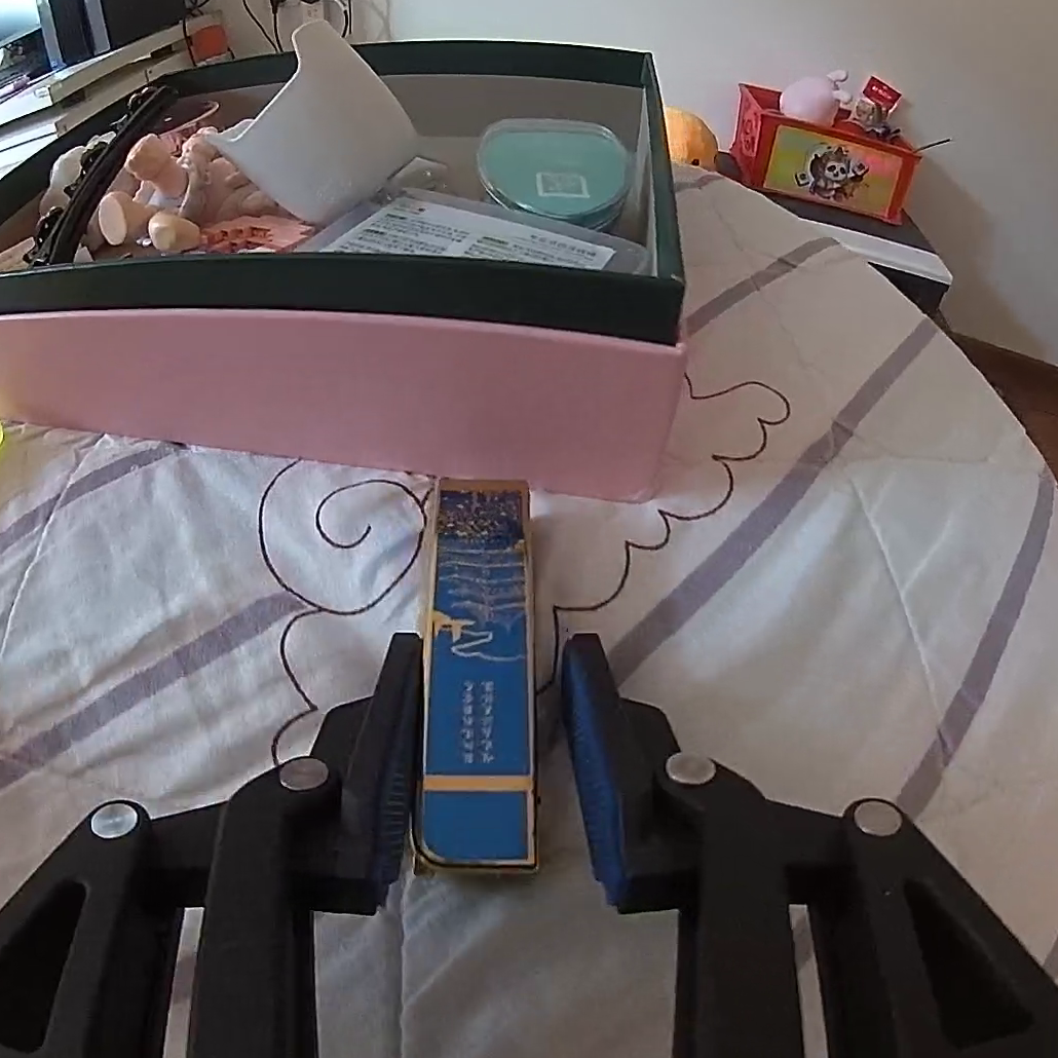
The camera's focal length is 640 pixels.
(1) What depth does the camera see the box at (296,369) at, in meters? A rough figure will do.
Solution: It's 0.14 meters away.
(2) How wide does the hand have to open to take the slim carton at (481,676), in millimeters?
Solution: Probably around 19 millimeters.
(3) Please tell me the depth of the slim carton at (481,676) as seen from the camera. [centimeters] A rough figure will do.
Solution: Close to 11 centimeters.
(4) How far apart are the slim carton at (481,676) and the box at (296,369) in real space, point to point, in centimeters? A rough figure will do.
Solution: It's about 8 centimeters.
